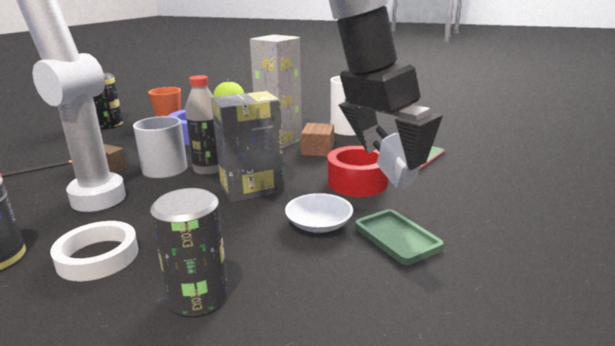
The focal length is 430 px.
Q: From the viewpoint of this shot, is the plug at x=394, y=160 under 8 inches away? Return JSON.
A: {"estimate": false}
Q: What distance separates the plug at x=394, y=160 from the block at x=317, y=139? (Unit: inches) Return JSON.
A: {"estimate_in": 17.9}
Q: Work out whether the surface at x=331, y=174 or the block at x=317, y=139 is the more distant one. Return JSON.
A: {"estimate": "block at x=317, y=139"}
Q: What's the depth of the mug at x=160, y=146 in this frame? (Unit: inches) Return JSON.
A: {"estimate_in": 29.8}
